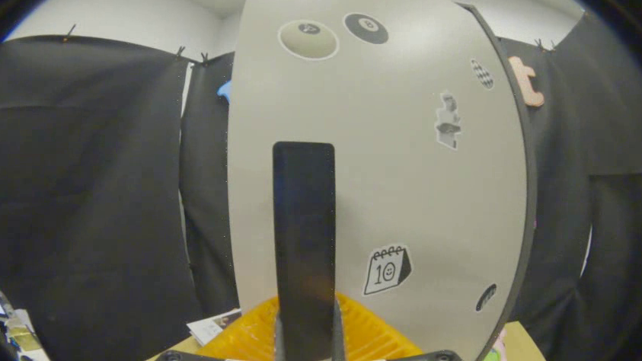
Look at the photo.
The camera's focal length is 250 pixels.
distant one of point column 116, row 129, point column 203, row 142	Point column 203, row 142
distant one of point column 107, row 225, point column 136, row 91	Point column 136, row 91
point column 136, row 91 ↔ point column 107, row 225 distance	64.9 centimeters
point column 133, row 116 distance from lens	75.7 centimeters
point column 139, row 71 camera distance	74.6 centimeters
